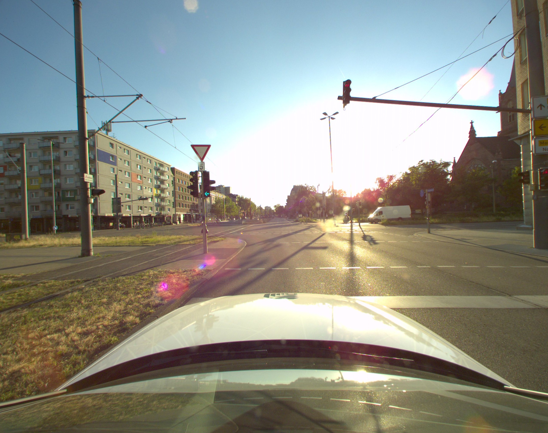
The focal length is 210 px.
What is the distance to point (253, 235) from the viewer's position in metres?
16.8

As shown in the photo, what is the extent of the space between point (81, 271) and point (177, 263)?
2833 mm

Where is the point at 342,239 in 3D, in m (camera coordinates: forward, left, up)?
(12.95, -4.08, -1.50)

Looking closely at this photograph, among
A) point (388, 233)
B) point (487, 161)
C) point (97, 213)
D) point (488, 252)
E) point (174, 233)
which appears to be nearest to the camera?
point (488, 252)

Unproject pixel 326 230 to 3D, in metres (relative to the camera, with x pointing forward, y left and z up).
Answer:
(20.28, -4.80, -1.48)

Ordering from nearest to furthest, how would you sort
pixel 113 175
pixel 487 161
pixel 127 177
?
pixel 113 175 < pixel 127 177 < pixel 487 161

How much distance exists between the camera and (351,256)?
753 centimetres

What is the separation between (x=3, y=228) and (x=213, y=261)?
67280mm

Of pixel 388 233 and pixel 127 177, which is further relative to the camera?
pixel 127 177

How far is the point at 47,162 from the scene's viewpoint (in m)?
42.5

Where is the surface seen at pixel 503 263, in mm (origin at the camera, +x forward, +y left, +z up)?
(6170, -6795, -1442)

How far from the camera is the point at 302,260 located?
6991 millimetres

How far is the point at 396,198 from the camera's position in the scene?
70.7 m

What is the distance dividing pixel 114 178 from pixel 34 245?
36.6m

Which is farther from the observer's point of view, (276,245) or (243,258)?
(276,245)

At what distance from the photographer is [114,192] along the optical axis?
47.8 m

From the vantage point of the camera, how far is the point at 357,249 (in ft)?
29.4

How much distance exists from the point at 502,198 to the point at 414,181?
35205 mm

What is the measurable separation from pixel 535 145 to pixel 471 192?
4362 centimetres

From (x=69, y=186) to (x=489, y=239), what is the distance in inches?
2538

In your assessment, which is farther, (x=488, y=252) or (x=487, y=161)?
(x=487, y=161)

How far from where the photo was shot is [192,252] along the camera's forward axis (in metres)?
8.98

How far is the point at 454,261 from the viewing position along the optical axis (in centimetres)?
647
